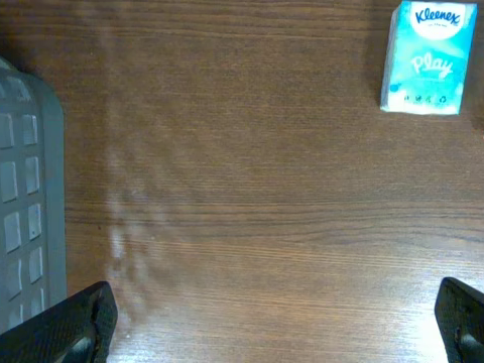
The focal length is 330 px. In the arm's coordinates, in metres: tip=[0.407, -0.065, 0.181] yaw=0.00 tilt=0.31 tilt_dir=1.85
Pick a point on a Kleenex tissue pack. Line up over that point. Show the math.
Kleenex tissue pack: at (433, 25)
Spot straight below the gripper: (296, 186)
Offset right in the image ≈ 0.094 m
Offset up in the image ≈ 0.121 m
Image right, in the arm's axes = (cos(yaw), sin(yaw)) = (cos(0.00), sin(0.00)) = (1.000, 0.000)
Image up, in the arm's axes = (-sin(yaw), cos(yaw)) = (0.000, 1.000)
Move = offset right × image right + offset up × image up = 0.094 × (1.000, 0.000) + 0.121 × (0.000, 1.000) = (0.094, 0.121) m
Target = tip + move = (0.407, -0.065) + (0.094, 0.121) = (0.501, 0.056) m
Length of the move = √(0.094² + 0.121²) = 0.153 m
Lined up before moving (within 0.02 m)? 0.153 ≥ 0.02, so no
